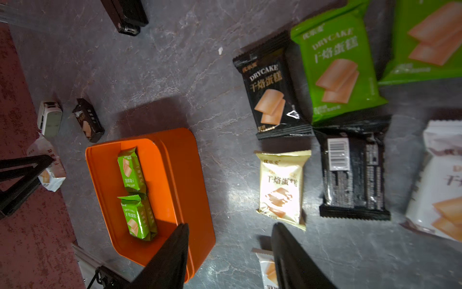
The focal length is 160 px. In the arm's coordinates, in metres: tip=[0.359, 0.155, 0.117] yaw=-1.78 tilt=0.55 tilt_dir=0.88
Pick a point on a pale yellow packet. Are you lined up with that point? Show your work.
Pale yellow packet: pixel (281, 167)
Where the gripper would land: (270, 175)
Error right in the picture ≈ 0.011 m
Error up in the picture ≈ 0.012 m
Picture right, in the arm's axes = (cos(yaw), sin(yaw)) = (cos(-1.78), sin(-1.78)) = (-0.208, -0.978)
Picture up, in the arm's axes = (-sin(yaw), cos(yaw)) = (0.978, -0.208)
Move = error right × picture right + error up × picture up = 0.011 × (-0.208, -0.978) + 0.012 × (0.978, -0.208) = (0.009, -0.013) m
Target = tip + move = (0.359, 0.155) + (0.009, -0.013) = (0.368, 0.142) m
Length of the move = √(0.009² + (-0.013)²) = 0.016 m
Lined up (within 0.02 m)? 0.016 < 0.02, so yes
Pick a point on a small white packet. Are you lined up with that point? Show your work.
Small white packet: pixel (265, 256)
Where the gripper would land: (270, 175)
Error right in the picture ≈ -0.001 m
Error up in the picture ≈ -0.098 m
Picture right, in the arm's axes = (cos(yaw), sin(yaw)) = (cos(-1.78), sin(-1.78)) = (-0.208, -0.978)
Picture up, in the arm's axes = (-sin(yaw), cos(yaw)) = (0.978, -0.208)
Move = error right × picture right + error up × picture up = -0.001 × (-0.208, -0.978) + (-0.098) × (0.978, -0.208) = (-0.096, 0.021) m
Target = tip + move = (0.359, 0.155) + (-0.096, 0.021) = (0.263, 0.176) m
Length of the move = √((-0.096)² + 0.021²) = 0.098 m
Lined up (within 0.02 m)? 0.098 ≥ 0.02, so no
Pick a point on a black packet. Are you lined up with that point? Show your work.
Black packet: pixel (262, 66)
Where the gripper would land: (270, 175)
Error right in the picture ≈ -0.011 m
Error up in the picture ≈ 0.102 m
Picture right, in the arm's axes = (cos(yaw), sin(yaw)) = (cos(-1.78), sin(-1.78)) = (-0.208, -0.978)
Picture up, in the arm's axes = (-sin(yaw), cos(yaw)) = (0.978, -0.208)
Move = error right × picture right + error up × picture up = -0.011 × (-0.208, -0.978) + 0.102 × (0.978, -0.208) = (0.102, -0.010) m
Target = tip + move = (0.359, 0.155) + (0.102, -0.010) = (0.461, 0.145) m
Length of the move = √(0.102² + (-0.010)²) = 0.102 m
Lined up (within 0.02 m)? 0.102 ≥ 0.02, so no
